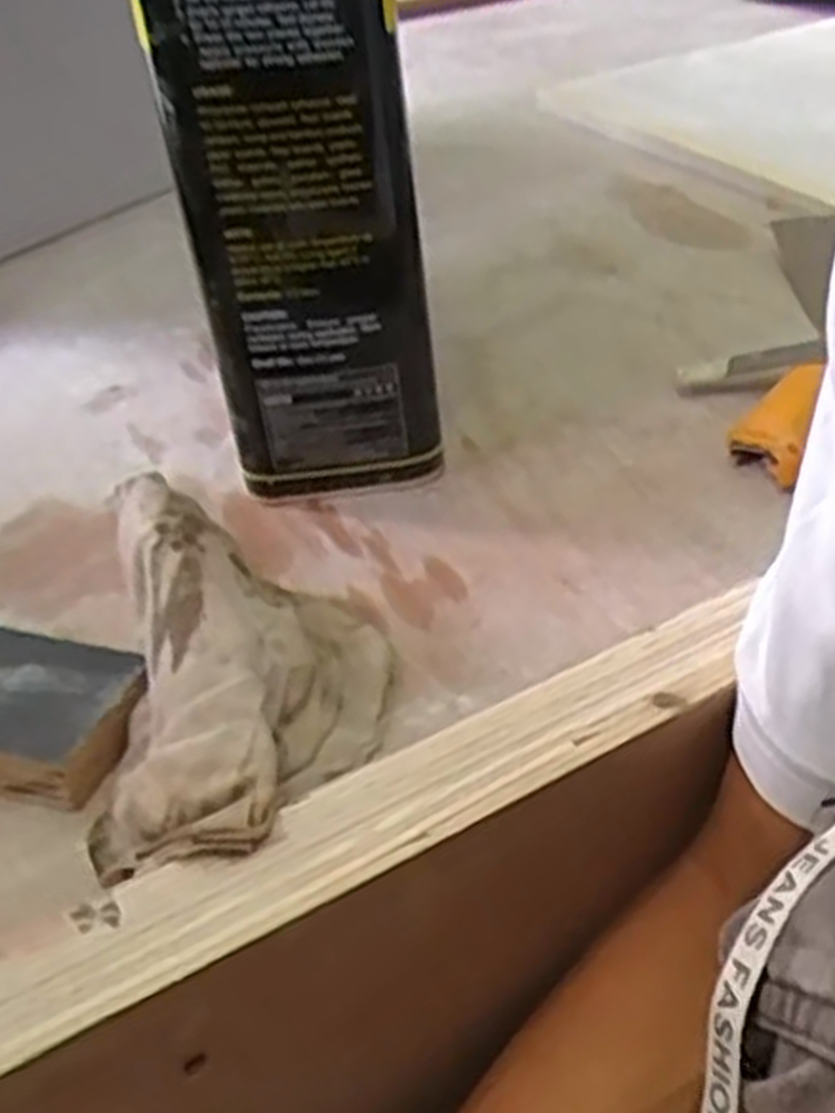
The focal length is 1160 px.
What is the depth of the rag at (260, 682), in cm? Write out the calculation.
Opposite edges: (146, 474), (146, 873)
Actual size ≈ 12.8 cm
Size in pixels = 873 − 474 = 399 px
Depth = focal length × actual size ÷ size in pixels = 1160 × 12.8 ÷ 399 = 37.2 cm
